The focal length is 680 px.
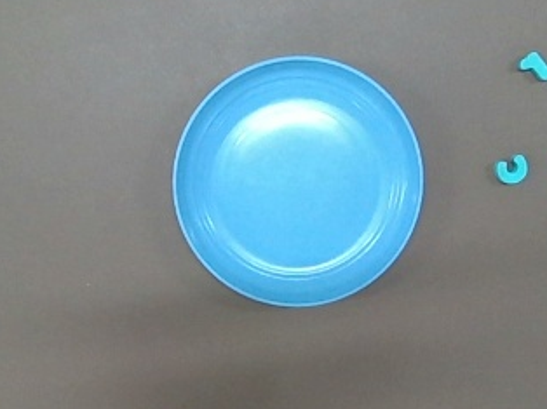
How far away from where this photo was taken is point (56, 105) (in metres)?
0.548

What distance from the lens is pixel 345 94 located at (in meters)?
0.543

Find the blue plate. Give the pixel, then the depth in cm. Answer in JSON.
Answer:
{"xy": [298, 183], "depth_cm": 55.3}

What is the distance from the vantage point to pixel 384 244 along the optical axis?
55.0 centimetres

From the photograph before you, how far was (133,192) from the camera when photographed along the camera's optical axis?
55.7 centimetres

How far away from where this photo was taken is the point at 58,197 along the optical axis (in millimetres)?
555

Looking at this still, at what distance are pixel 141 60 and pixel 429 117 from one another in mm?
235

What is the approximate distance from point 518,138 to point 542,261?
10.6 cm

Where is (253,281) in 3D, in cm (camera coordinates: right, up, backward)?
(-1.7, -6.3, -54.9)

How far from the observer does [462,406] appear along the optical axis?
0.583 metres

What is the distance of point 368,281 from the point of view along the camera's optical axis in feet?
1.792

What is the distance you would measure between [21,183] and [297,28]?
25.6cm

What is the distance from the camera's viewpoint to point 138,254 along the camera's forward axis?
1.844ft

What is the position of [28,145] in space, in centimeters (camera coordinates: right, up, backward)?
(-20.0, 4.8, -55.1)

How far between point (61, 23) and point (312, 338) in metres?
0.328
